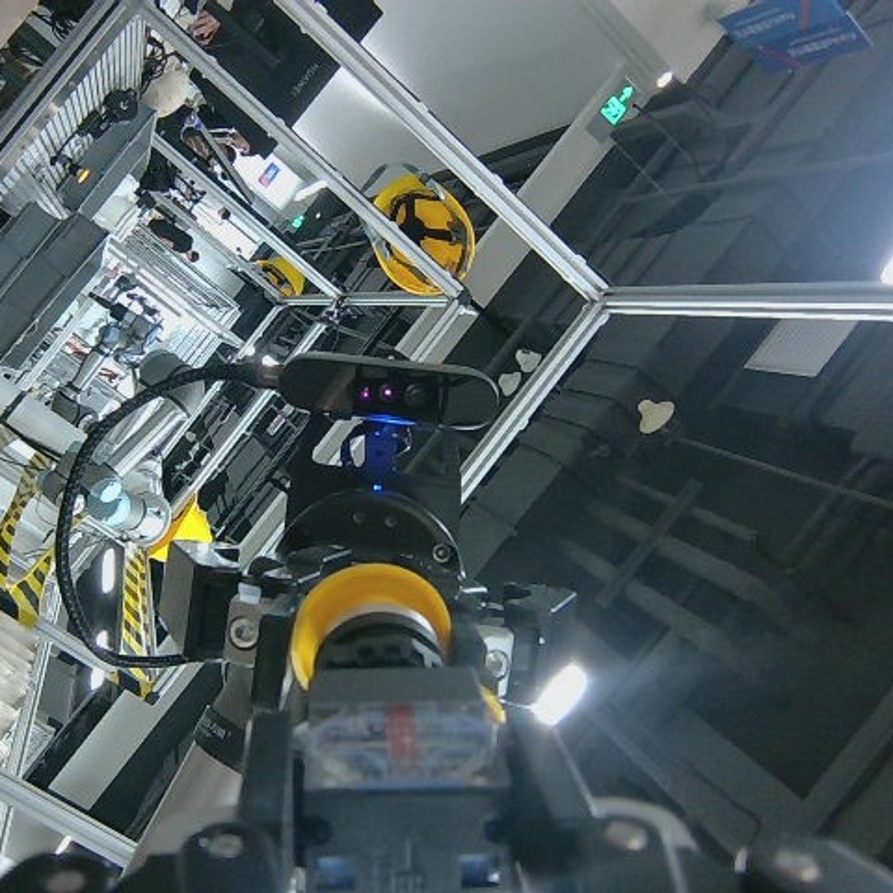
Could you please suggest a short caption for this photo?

Robot gripper in a busy workshop

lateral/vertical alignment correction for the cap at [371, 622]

Shift 4 mm to the left and 14 mm up.

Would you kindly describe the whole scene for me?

A tilted view shows a dark mechanical gripper with a yellow ring and a camera-like device in the foreground. Behind it are metal frames, robotic equipment, yellow items and black-and-yellow striped markings. A dark, glossy surface with reflections fills much of the right side.

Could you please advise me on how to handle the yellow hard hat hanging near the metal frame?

Hold it gently by its rim, and avoid pulling on the straps inside.

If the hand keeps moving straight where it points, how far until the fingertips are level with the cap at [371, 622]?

I'd say 38 mm.

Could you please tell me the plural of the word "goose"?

Geese

